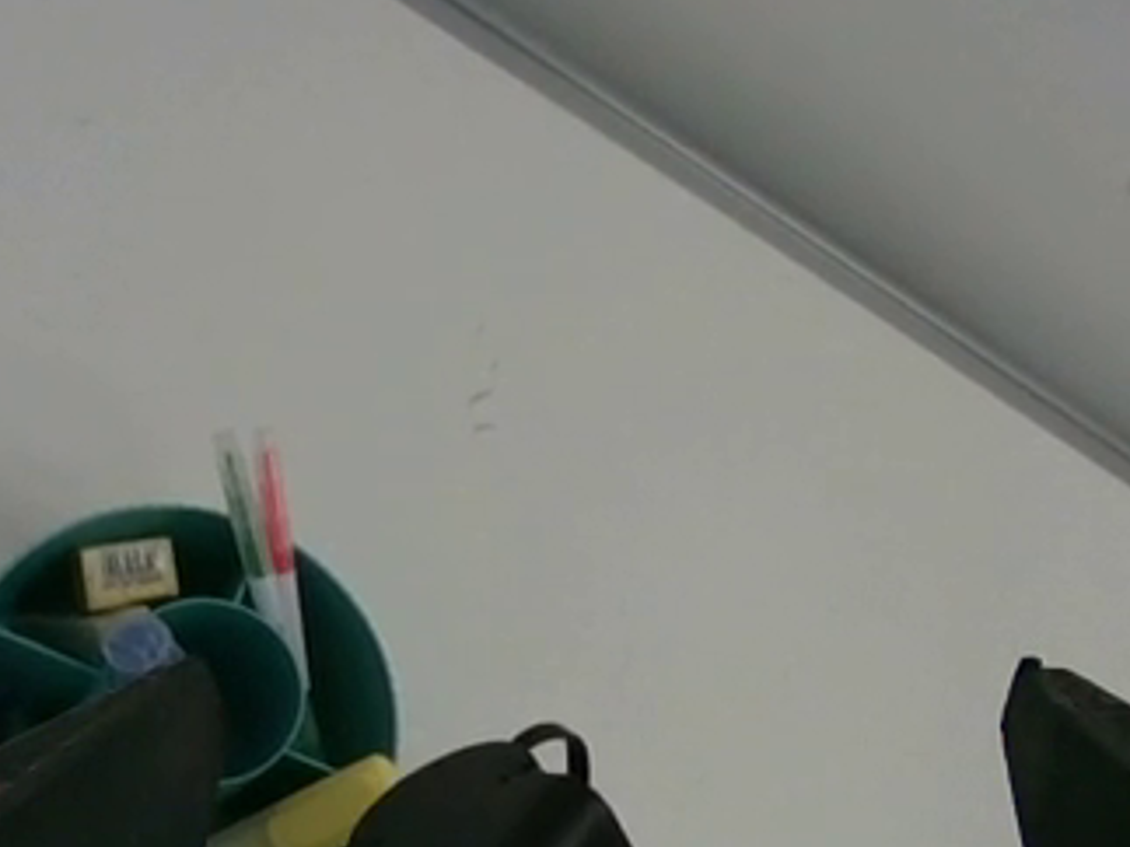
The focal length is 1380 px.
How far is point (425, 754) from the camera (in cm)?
59.6
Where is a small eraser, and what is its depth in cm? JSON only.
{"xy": [134, 575], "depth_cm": 48.0}
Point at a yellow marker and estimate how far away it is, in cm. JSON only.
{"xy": [295, 827], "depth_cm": 45.9}
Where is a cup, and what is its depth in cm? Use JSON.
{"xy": [351, 666], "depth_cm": 50.5}
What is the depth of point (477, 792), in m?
0.344
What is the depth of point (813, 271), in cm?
88.2
